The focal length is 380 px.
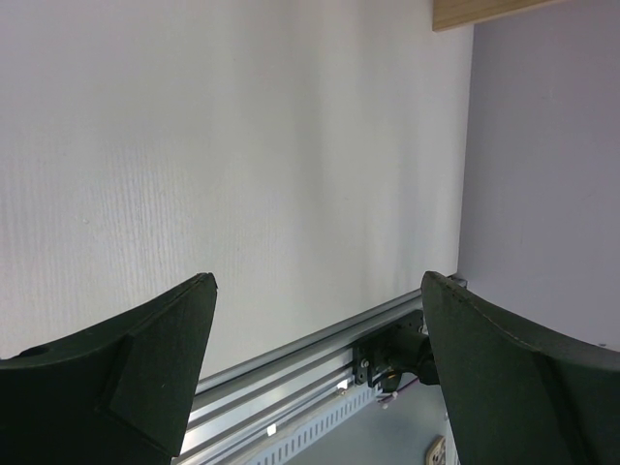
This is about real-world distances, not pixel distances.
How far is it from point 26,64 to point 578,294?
33.84 inches

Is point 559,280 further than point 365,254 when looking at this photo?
Yes

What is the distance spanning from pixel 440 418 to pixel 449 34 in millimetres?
783

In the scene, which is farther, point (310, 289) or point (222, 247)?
point (310, 289)

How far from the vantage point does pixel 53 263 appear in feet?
0.89

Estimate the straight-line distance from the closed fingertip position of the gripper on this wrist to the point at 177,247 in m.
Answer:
0.23

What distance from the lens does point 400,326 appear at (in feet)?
2.05

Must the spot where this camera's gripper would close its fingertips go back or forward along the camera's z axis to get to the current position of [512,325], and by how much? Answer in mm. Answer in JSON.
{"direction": "back", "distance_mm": 60}

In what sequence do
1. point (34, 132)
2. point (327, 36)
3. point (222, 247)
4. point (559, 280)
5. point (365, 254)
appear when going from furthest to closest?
1. point (559, 280)
2. point (365, 254)
3. point (327, 36)
4. point (222, 247)
5. point (34, 132)

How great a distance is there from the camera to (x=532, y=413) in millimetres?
71

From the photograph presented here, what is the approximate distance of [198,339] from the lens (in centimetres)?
12.7

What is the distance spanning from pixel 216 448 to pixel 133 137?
32.4 cm

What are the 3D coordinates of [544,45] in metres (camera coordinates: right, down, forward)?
(0.425, -0.347, 0.691)

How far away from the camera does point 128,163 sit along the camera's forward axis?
0.30 m

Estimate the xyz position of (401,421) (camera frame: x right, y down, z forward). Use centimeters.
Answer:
(16.2, 35.2, 70.1)

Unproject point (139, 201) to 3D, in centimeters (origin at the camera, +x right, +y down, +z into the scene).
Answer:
(-14.5, -2.6, 31.1)

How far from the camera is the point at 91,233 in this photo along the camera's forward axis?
28.8 cm

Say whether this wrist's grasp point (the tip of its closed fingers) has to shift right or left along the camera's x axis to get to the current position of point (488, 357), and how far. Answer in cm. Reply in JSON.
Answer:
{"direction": "right", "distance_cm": 4.0}

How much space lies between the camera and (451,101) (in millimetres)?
700

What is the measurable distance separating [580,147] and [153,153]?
2.355ft

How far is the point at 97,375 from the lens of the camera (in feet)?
0.23

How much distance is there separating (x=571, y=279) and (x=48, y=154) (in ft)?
2.70

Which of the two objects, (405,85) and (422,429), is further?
(422,429)

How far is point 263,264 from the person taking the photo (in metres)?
0.42

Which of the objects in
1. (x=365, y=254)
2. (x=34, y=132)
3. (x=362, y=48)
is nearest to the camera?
(x=34, y=132)

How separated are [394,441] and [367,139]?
21.38 inches

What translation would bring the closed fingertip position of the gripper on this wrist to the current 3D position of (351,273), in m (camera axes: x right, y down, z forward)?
(0.050, 0.038, 0.386)
